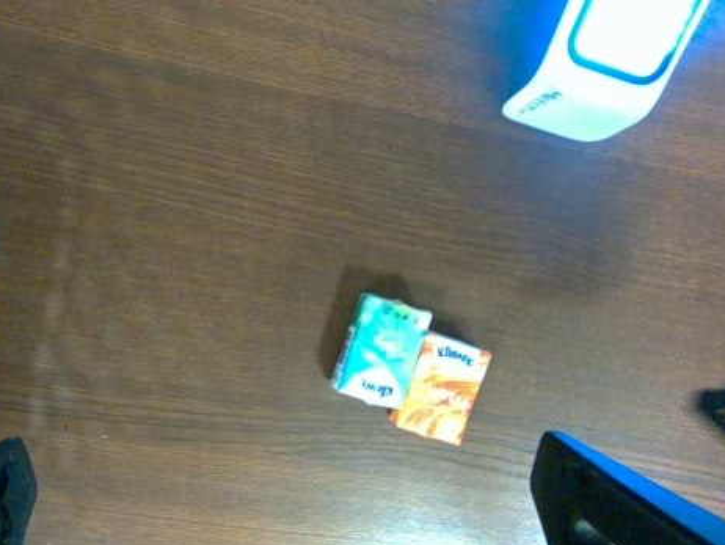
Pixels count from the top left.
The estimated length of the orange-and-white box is 0.07m.
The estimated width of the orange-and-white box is 0.05m.
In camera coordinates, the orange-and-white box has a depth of 0.37m.
